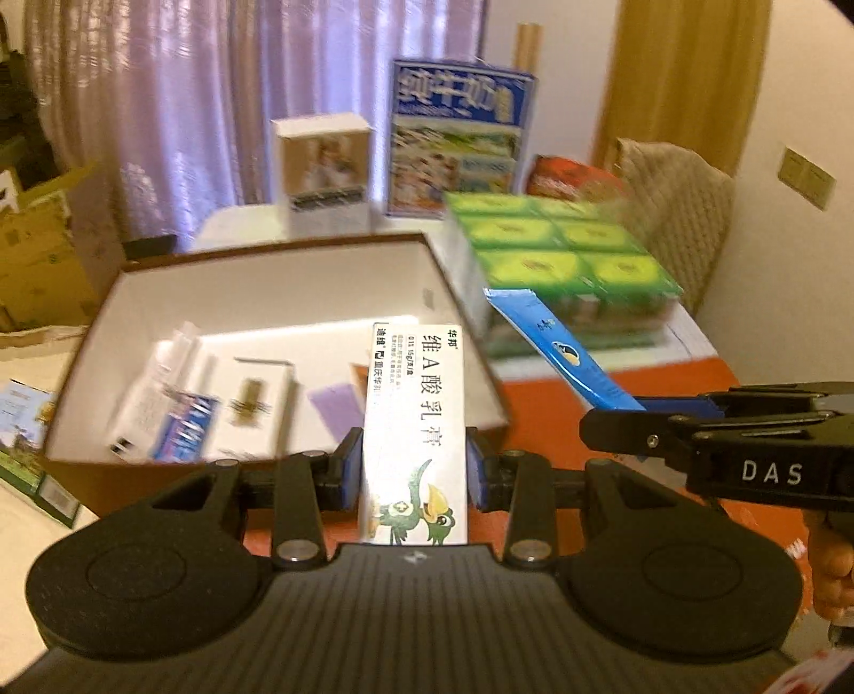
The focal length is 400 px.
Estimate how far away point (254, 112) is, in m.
1.168
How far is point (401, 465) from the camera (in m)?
0.136
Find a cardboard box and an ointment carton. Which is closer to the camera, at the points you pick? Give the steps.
Cardboard box: pixel (392, 276), depth ≈ 43.9 cm
Ointment carton: pixel (415, 427), depth ≈ 14.3 cm
Comparison: 14.3 < 43.9
Closer: ointment carton
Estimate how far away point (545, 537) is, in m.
0.063
